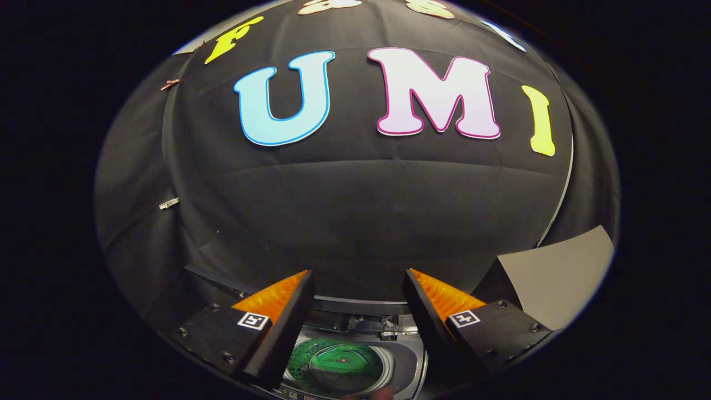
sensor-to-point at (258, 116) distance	39 cm
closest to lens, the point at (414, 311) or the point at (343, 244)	the point at (414, 311)
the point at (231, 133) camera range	41 cm
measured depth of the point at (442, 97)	35 cm
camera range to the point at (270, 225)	56 cm
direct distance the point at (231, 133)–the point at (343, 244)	55 cm
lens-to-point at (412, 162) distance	44 cm
